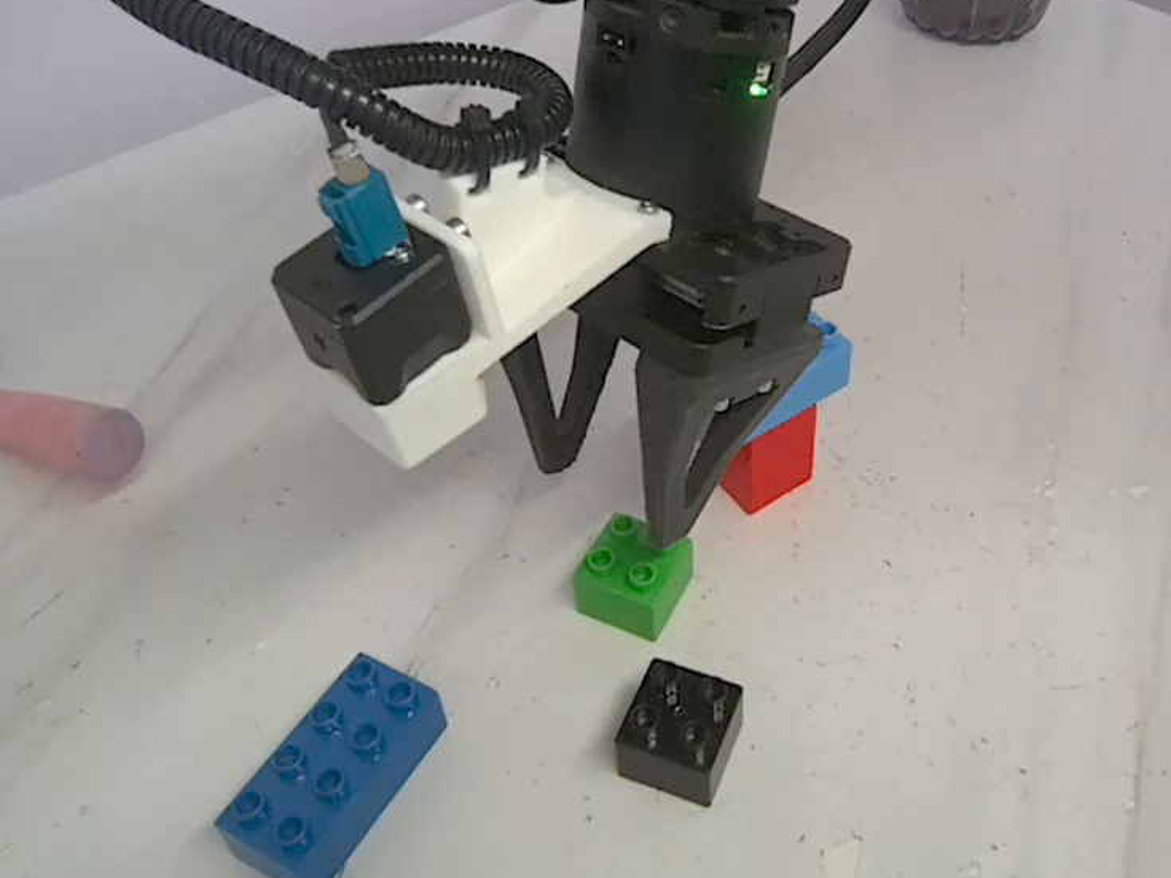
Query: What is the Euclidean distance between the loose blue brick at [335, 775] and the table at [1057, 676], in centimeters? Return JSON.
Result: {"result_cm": 23.8}
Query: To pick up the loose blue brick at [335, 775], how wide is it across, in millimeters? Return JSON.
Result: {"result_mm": 37}
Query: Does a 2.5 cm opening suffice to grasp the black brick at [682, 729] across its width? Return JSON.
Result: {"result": false}
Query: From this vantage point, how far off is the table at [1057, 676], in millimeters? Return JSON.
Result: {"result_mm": 374}
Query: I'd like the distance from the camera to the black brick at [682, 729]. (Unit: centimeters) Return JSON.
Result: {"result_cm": 33.8}
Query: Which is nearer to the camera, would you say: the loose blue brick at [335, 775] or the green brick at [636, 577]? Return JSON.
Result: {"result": "loose blue brick"}
